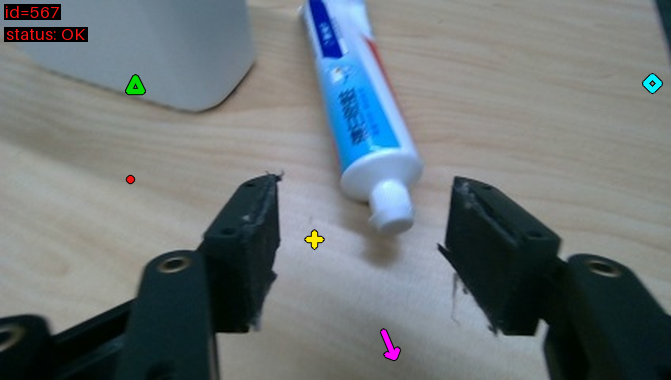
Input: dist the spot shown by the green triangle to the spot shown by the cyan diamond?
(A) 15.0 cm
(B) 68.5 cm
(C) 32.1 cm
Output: (C)
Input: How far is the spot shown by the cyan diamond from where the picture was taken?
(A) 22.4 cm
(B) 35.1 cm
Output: (A)
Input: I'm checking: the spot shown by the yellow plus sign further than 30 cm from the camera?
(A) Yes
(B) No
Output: (B)
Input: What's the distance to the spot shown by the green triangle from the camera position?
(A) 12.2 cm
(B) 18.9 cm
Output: (B)
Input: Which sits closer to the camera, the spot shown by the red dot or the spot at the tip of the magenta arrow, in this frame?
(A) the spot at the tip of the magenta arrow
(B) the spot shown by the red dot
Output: (A)
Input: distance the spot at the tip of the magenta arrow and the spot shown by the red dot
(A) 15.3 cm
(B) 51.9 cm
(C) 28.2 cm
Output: (A)
